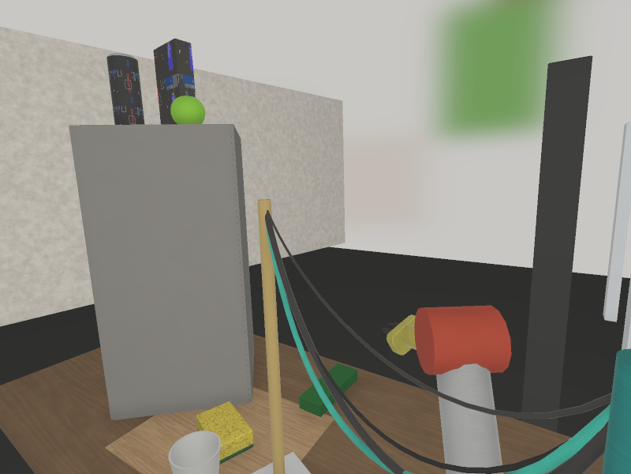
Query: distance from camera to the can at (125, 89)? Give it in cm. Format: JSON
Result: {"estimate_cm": 65.4}
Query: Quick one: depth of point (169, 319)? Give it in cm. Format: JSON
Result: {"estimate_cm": 70.1}
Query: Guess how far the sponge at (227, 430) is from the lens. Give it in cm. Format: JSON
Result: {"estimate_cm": 62.9}
